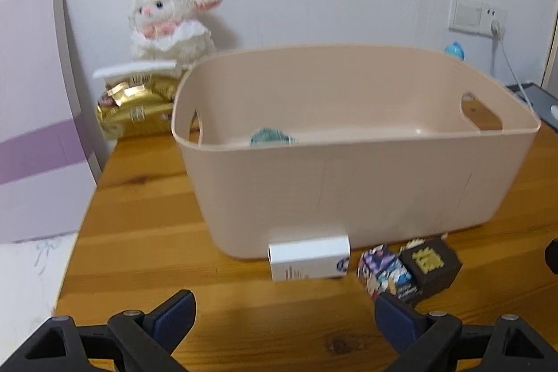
**Question:** As the image shows it, is the plush lamb left or right of the white box at pixel [308, 257]?
**Answer:** left

**Question:** which direction in depth does the colourful cube at pixel [385, 275] travel to get to the plush lamb: farther from the camera or closer to it?
**Answer:** farther

**Question:** On screen, relative to the black box at pixel [432, 266], is the beige bin at pixel [356, 193] up or down?
**Answer:** up

**Question:** Moving the black box at pixel [432, 266] horizontally to reach the white box at pixel [308, 257]: right or left?
**Answer:** left

